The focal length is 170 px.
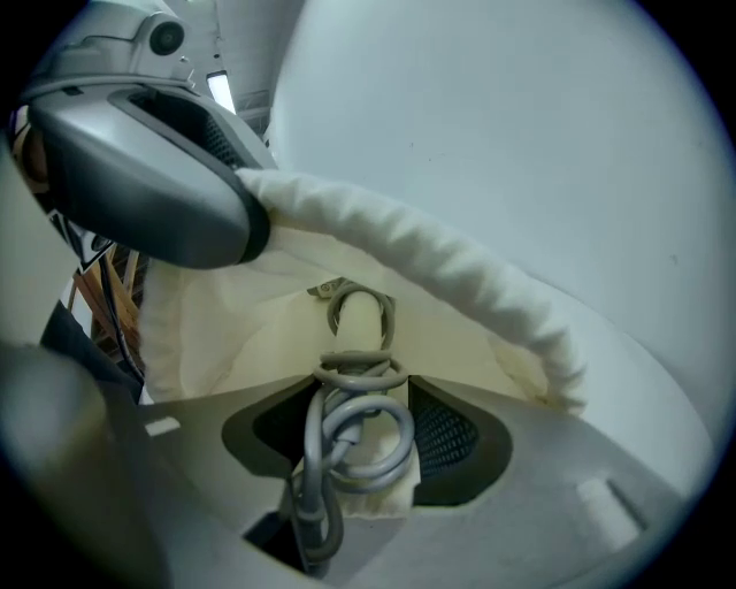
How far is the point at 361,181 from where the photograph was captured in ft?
1.836

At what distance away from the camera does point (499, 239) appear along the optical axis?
25.8cm

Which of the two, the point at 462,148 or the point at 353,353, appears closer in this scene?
the point at 353,353

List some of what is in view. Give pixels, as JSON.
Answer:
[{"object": "bag", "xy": [437, 249]}, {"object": "grey coiled cord", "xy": [344, 443]}]

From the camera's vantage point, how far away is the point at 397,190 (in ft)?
1.433

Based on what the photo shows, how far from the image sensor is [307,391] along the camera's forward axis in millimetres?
77

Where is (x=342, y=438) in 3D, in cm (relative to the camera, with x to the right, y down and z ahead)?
(-1.1, 6.6, 6.4)

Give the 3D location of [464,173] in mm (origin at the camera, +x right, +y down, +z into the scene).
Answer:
(182, -223, 263)

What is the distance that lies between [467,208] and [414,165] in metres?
0.173

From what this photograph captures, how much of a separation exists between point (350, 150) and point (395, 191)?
0.975 feet

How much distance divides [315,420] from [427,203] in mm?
438

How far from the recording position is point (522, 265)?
0.234 m

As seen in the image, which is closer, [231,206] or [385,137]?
[231,206]

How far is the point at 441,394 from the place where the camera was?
6.6 centimetres

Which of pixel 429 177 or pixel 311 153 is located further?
pixel 311 153

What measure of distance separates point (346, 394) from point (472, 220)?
357 millimetres

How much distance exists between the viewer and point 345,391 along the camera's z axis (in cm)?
7.6

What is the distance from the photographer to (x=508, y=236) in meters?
0.240
